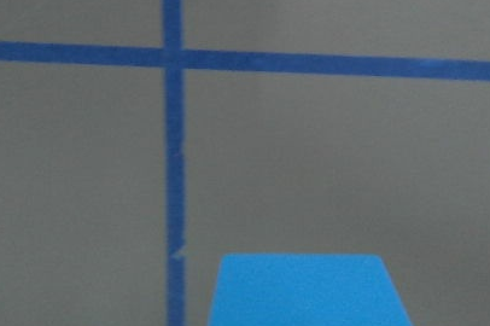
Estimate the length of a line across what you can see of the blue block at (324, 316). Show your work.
True span ≈ 4.6 cm
Endpoints: (210, 316), (407, 316)
Apparent span = 407 − 210 = 197 px
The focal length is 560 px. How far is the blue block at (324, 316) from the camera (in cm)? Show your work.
Distance = focal length × true span ÷ apparent span = 560 × 4.6 ÷ 197 = 13.1 cm
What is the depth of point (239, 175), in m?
0.289
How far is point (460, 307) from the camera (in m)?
0.294
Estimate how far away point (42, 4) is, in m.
0.280
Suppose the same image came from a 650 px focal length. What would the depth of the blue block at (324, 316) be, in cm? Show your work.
Distance = focal length × true span ÷ apparent span = 650 × 4.6 ÷ 197 = 15.2 cm
